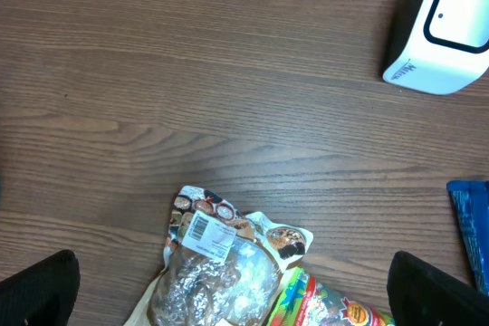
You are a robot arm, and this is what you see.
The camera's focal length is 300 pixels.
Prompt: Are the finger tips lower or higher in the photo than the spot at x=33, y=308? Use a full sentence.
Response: The finger tips are higher in the photo.

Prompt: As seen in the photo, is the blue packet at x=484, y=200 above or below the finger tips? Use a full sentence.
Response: In the photo, the blue packet at x=484, y=200 is above the finger tips.

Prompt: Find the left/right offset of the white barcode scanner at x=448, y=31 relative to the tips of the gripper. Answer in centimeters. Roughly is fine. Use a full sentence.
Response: For the fingers to line up with the white barcode scanner at x=448, y=31, the hand should shift 22 centimeters to the right.

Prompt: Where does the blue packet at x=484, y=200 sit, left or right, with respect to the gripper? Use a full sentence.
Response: In this image, the blue packet at x=484, y=200 sits on the gripper's right.

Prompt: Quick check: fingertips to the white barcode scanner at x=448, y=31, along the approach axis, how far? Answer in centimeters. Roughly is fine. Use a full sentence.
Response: Along the gripper's pointing direction, the white barcode scanner at x=448, y=31 lies ahead of the fingertips by 26 centimeters.

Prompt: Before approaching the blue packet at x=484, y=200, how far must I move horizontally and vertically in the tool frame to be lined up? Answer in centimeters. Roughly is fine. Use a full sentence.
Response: It's 28 centimeters to the right and 11 centimeters down in the gripper's frame.

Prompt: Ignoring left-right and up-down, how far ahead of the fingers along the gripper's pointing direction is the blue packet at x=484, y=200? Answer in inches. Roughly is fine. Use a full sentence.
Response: Projected onto the approach axis, the distance from the fingertips to the blue packet at x=484, y=200 comes to 8 inches.

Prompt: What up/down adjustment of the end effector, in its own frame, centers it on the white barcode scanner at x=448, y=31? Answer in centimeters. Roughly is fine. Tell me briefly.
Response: It's 6 centimeters up.

